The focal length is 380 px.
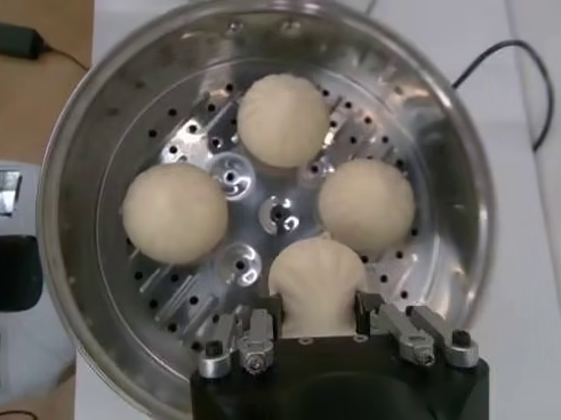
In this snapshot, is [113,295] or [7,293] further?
[7,293]

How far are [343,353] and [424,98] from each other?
0.731ft

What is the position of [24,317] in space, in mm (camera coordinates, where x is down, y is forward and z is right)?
(246, 876, -582)

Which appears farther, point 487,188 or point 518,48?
point 518,48

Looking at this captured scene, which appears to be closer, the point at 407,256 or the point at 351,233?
the point at 351,233

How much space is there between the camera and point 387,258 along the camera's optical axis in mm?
318

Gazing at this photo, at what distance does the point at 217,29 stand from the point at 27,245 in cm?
84.6

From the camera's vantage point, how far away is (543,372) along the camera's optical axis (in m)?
0.462

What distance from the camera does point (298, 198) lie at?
321 millimetres

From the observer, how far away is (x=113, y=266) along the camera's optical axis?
29.1 cm

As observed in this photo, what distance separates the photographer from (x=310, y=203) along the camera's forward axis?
32.0 cm

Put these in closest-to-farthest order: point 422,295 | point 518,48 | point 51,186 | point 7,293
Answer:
point 51,186 < point 422,295 < point 518,48 < point 7,293

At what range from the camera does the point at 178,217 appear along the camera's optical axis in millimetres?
264

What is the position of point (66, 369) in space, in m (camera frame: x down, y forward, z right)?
(0.377, 0.902, -0.504)

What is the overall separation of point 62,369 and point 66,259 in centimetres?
82.7

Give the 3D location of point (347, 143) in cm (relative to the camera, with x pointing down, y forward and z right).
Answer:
(-6.0, 34.0, 6.2)

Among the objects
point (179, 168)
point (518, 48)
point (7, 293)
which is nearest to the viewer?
point (179, 168)

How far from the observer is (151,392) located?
0.722 feet

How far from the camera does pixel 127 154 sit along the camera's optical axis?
0.317m

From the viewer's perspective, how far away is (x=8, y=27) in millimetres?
1280

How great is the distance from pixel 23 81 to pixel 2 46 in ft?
0.401

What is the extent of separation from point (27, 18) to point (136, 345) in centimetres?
150.0

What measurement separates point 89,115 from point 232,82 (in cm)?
12.6
